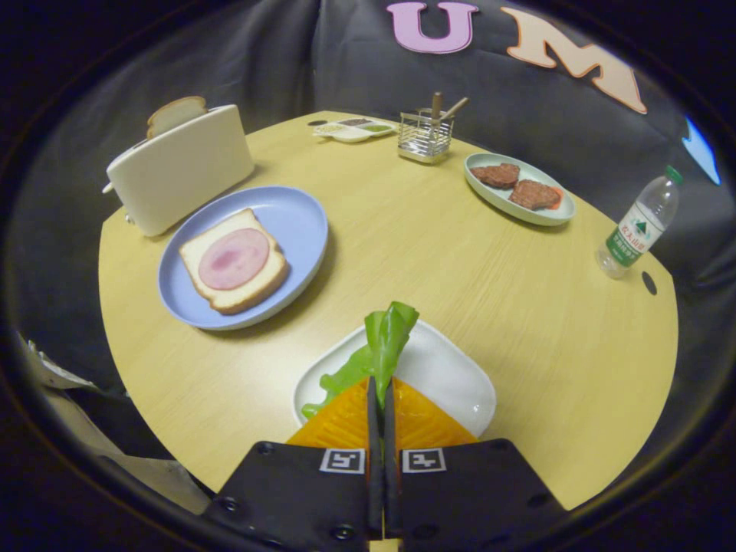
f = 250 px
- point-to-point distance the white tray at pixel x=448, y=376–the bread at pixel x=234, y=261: 23 centimetres.
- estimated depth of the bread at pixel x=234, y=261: 23 centimetres.
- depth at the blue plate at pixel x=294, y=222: 28 centimetres.
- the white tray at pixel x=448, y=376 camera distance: 18 centimetres.
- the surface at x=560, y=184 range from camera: 46 centimetres.
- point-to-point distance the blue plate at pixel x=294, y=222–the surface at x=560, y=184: 63 centimetres.
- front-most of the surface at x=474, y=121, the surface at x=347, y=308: The surface at x=347, y=308.
